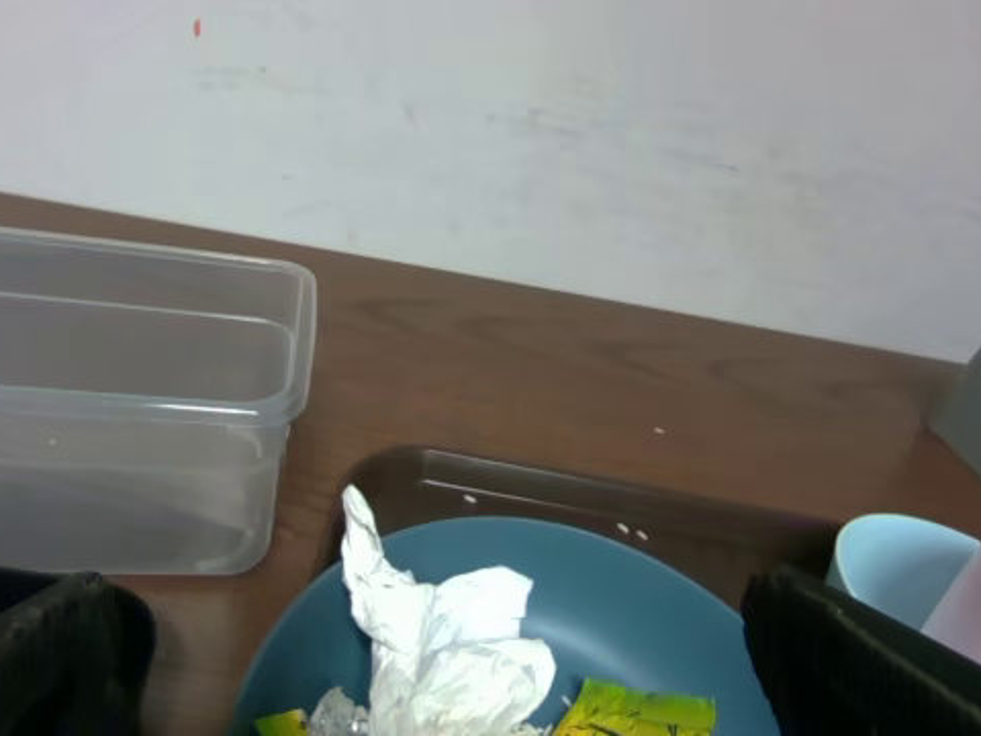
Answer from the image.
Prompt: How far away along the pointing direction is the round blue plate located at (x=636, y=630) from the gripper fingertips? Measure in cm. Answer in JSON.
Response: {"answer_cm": 12.4}

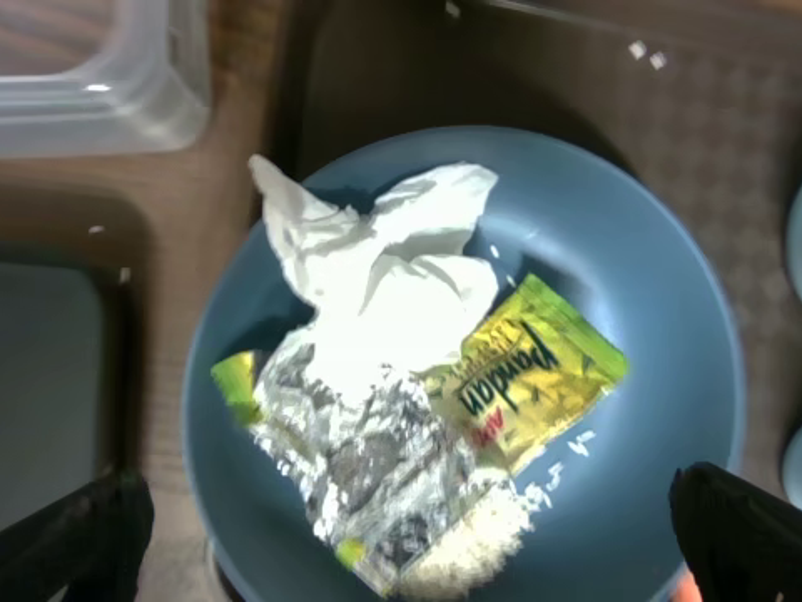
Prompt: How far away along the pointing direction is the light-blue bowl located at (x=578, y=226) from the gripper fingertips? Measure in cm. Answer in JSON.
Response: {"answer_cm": 13.6}

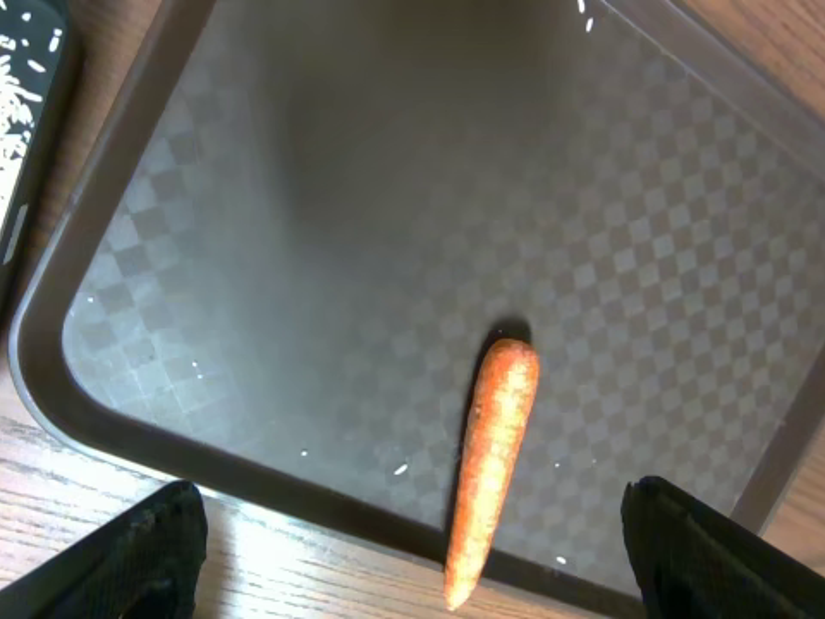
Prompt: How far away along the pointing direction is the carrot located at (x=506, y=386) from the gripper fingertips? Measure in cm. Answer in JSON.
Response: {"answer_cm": 15.2}

